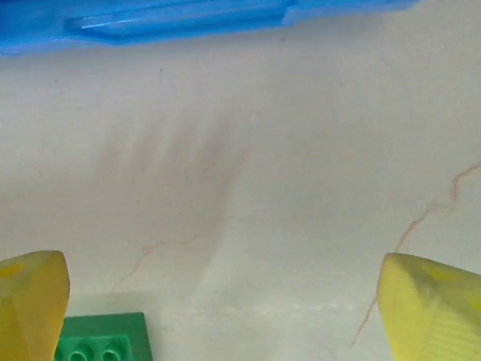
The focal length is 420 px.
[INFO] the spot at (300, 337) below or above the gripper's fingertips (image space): Below
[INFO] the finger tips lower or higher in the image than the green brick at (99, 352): Higher
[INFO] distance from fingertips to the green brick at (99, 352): 13 cm
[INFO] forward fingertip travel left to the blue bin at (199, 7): 6 cm
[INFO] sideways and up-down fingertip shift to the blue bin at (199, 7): Left: 1 cm, up: 5 cm
